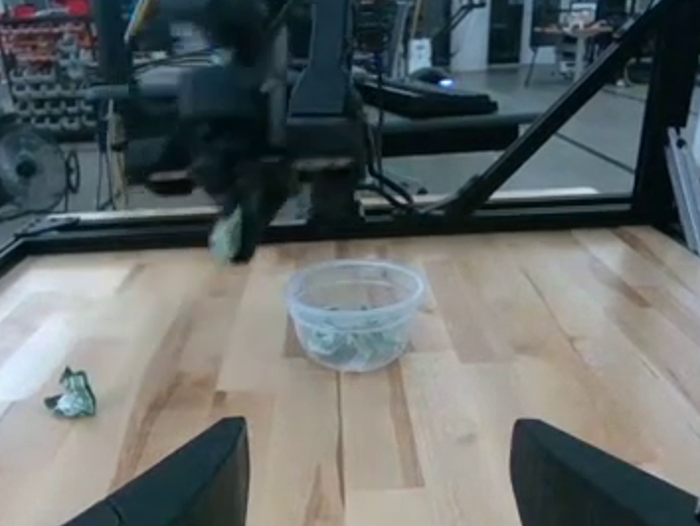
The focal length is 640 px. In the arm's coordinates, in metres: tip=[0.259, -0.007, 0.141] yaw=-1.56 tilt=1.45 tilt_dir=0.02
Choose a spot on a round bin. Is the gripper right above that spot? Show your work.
Round bin: pixel (354, 313)
Spot straight below the gripper: below the image
Error right in the image ≈ 0.003 m
Error up in the image ≈ 0.310 m
Image right, in the arm's axes = (cos(yaw), sin(yaw)) = (cos(-1.56), sin(-1.56)) = (0.011, -1.000)
Image up, in the arm's axes = (-sin(yaw), cos(yaw)) = (1.000, 0.011)
Move = error right × image right + error up × image up = 0.003 × (0.011, -1.000) + 0.310 × (1.000, 0.011) = (0.310, 0.000) m
Goal = tip + move = (0.259, -0.007) + (0.310, 0.000) = (0.569, -0.007) m
Length of the move = √(0.310² + 0.000²) = 0.310 m
Lined up (within 0.02 m)? 0.310 ≥ 0.02, so no
